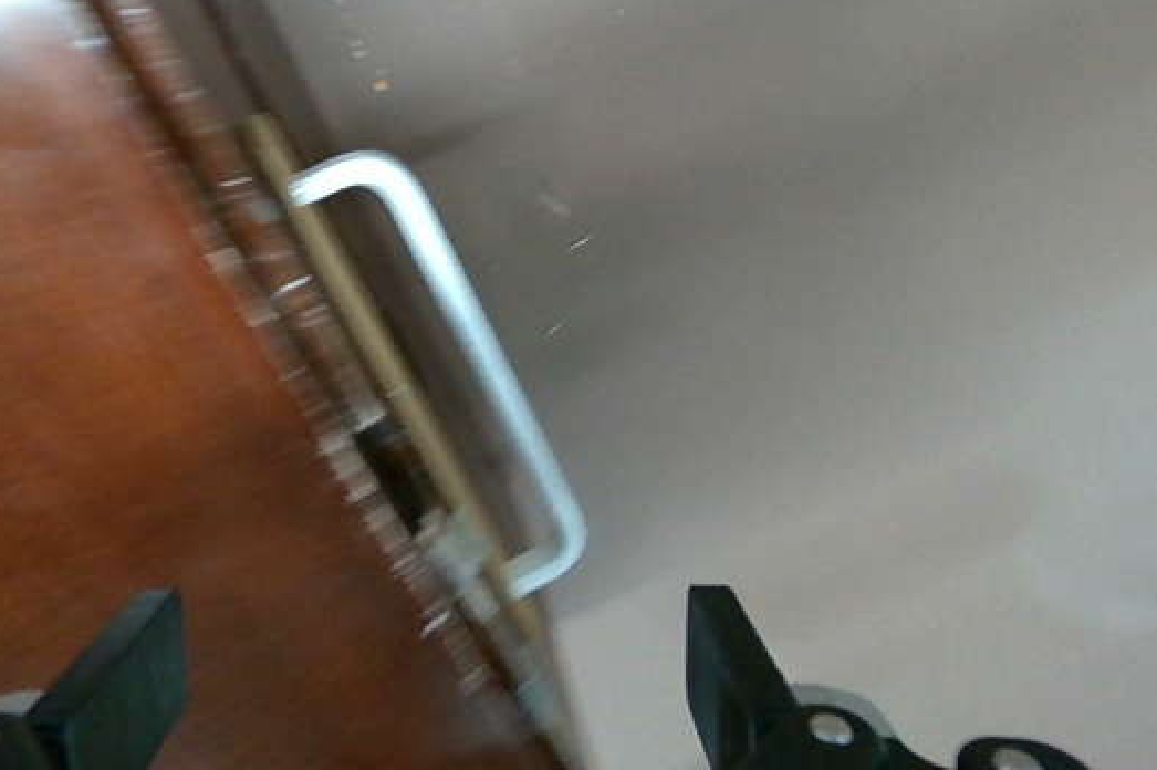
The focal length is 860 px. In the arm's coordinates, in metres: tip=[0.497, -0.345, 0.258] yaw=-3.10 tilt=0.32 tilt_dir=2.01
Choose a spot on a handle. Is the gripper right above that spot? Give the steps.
Handle: at (377, 173)
Going straight down, the gripper lands at: (410, 360)
Gap right in the picture ≈ -0.007 m
Gap up in the picture ≈ 0.056 m
Picture right, in the arm's axes = (cos(yaw), sin(yaw)) = (cos(-3.10), sin(-3.10)) = (-0.999, -0.042)
Picture up, in the arm's axes = (-sin(yaw), cos(yaw)) = (0.042, -0.999)
Move = gap right × picture right + gap up × picture up = -0.007 × (-0.999, -0.042) + 0.056 × (0.042, -0.999) = (0.009, -0.056) m
Target = tip + move = (0.497, -0.345) + (0.009, -0.056) = (0.506, -0.401) m
Distance to move = √(0.009² + (-0.056)²) = 0.057 m
Lined up (within 0.02 m)? 0.057 ≥ 0.02, so no
